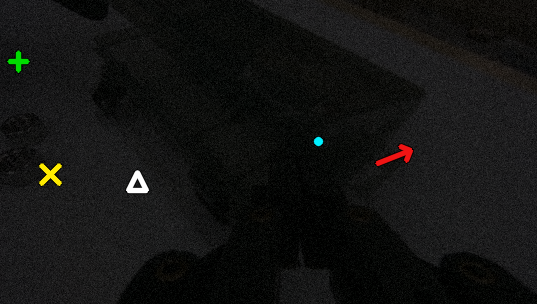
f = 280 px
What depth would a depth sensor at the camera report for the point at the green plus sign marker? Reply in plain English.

Estimated at 9.6 inches.

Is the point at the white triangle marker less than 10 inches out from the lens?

Yes.

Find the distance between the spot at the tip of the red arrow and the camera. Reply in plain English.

It's about 8.1 inches away.

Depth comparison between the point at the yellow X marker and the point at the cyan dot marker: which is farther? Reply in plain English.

The point at the yellow X marker is more distant.

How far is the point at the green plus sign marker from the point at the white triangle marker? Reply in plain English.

Straight line: 7.5 inches.

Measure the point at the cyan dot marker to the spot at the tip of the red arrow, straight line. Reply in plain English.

It comes to 5.5 inches.

